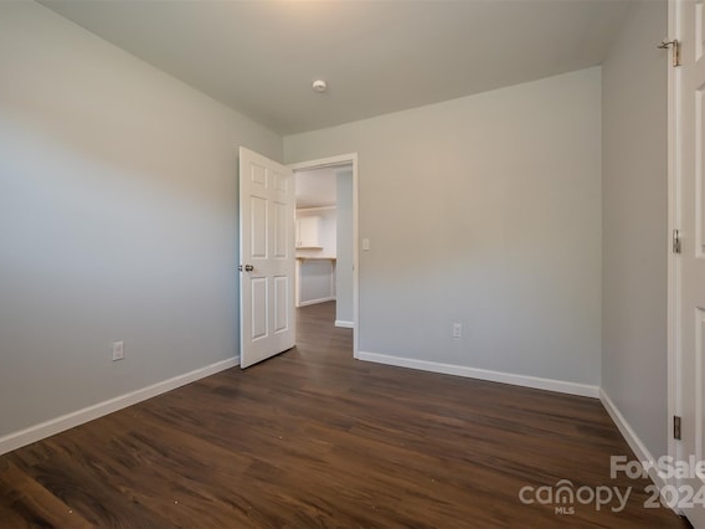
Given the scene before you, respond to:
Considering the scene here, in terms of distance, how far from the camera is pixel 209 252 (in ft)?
8.40

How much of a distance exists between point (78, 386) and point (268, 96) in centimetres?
249

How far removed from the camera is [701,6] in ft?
3.59

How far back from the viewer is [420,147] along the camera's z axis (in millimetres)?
2757

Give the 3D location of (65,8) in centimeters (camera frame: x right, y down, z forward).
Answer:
(-160, -142, 161)

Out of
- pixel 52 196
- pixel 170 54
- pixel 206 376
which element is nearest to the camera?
pixel 52 196

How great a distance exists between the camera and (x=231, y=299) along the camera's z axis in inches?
109

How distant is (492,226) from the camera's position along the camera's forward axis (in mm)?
2508

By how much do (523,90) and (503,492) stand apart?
8.76 feet

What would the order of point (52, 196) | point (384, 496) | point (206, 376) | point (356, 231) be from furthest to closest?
point (356, 231), point (206, 376), point (52, 196), point (384, 496)

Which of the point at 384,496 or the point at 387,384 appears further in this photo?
the point at 387,384

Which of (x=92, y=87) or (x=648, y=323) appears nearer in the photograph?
(x=648, y=323)

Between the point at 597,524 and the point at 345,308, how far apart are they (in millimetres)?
3653

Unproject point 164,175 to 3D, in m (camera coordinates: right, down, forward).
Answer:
(-1.41, -0.67, 2.20)

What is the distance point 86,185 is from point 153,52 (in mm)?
1011

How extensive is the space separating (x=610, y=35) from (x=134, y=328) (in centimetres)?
357

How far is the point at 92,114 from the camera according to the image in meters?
1.79

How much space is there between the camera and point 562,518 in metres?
1.18

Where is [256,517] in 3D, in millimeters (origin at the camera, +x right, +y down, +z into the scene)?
(-374, 973, 1146)

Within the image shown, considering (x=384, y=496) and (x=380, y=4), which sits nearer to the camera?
(x=384, y=496)

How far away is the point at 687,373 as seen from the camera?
45.7 inches

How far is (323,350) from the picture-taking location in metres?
3.32

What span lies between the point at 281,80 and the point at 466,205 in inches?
70.8
